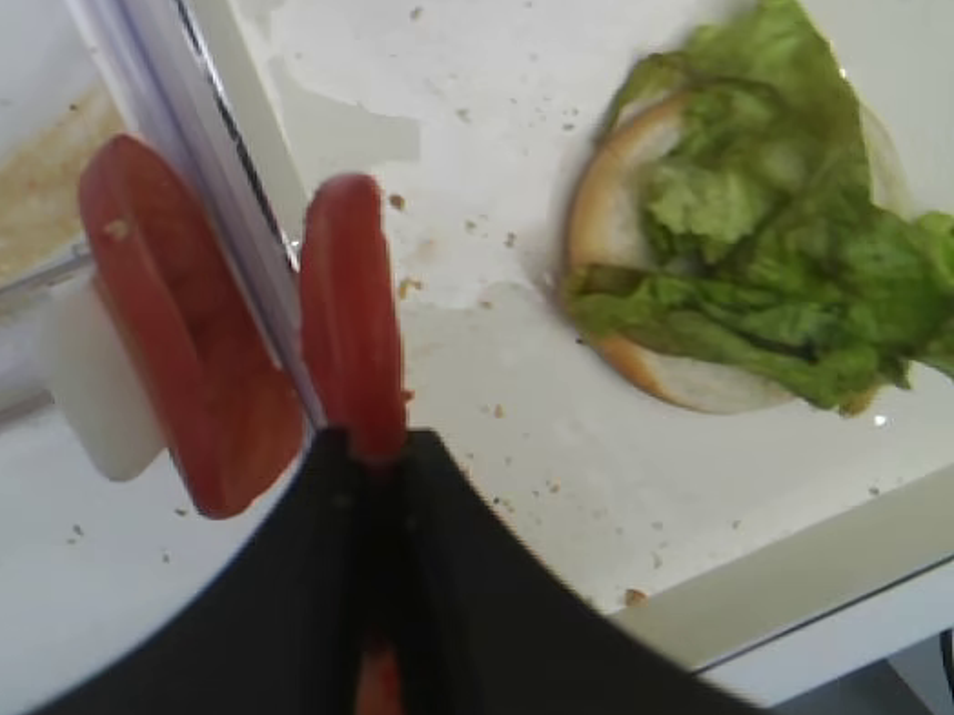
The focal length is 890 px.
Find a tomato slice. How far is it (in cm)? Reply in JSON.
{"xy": [228, 408], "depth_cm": 18.3}
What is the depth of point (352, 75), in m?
0.212
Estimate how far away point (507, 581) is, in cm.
7.9
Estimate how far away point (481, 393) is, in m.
0.247
